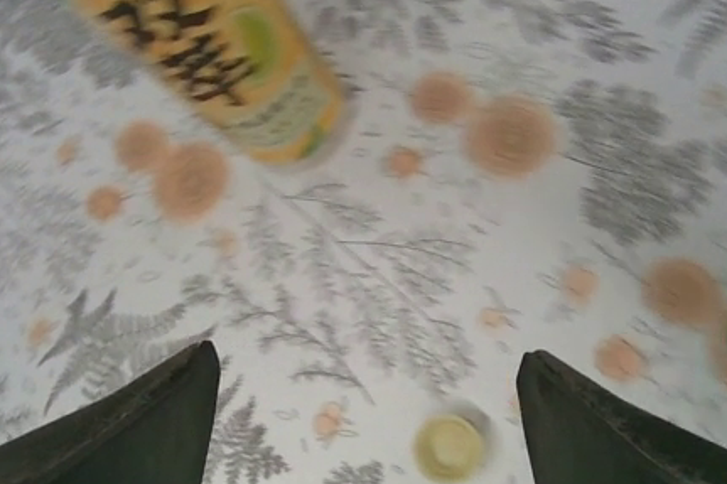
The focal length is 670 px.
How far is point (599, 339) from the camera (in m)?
0.29
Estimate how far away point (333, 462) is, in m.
0.31
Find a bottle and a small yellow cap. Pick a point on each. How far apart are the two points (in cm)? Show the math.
Bottle: at (169, 10), depth ≈ 21.5 cm
Small yellow cap: at (451, 444), depth ≈ 30.0 cm
Gap across the image ≈ 19.1 cm
Depth gap = 30.0 − 21.5 = 8.5 cm
Distance = √(gap across the image² + depth gap²) = √(19.1² + 8.5²) = 20.9 cm
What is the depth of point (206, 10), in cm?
22.4
